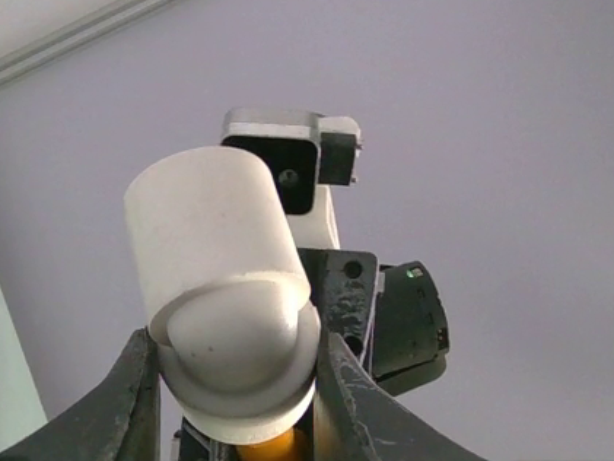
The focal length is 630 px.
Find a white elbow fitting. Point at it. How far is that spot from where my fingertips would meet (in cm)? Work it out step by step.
Where the fingertips would meet: pixel (245, 346), depth: about 14.9 cm
White elbow fitting: pixel (222, 277), depth: about 11.6 cm
Ahead = object depth - fingertip depth = 11.6 - 14.9 = -3.3 cm
Right of the fingertips: about -0.4 cm
Down from the fingertips: about -1.6 cm
Distance = sqrt(ahead^2 + right^2 + down^2) = sqrt((-3.3)^2 + (-0.4)^2 + (-1.6)^2) = 3.7 cm
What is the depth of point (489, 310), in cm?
82.8
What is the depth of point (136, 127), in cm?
93.3
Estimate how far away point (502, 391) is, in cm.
81.3
